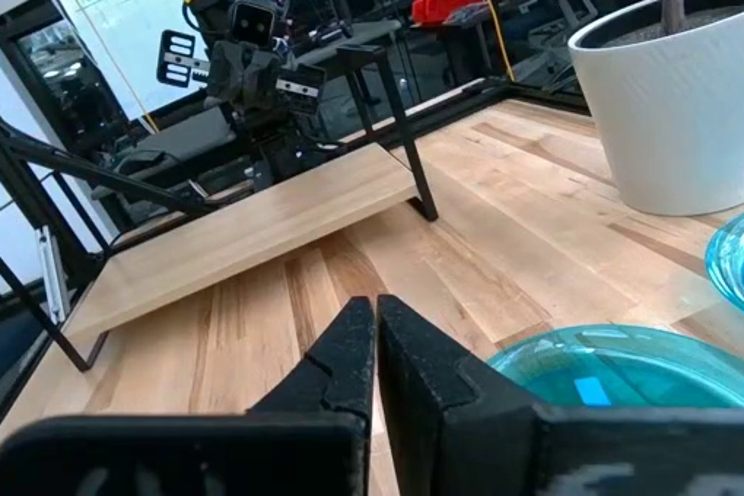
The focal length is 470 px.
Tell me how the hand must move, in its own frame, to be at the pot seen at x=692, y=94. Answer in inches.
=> right 8.7 / up 1.4 / forward 8.4
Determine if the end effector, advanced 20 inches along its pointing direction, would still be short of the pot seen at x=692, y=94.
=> No.
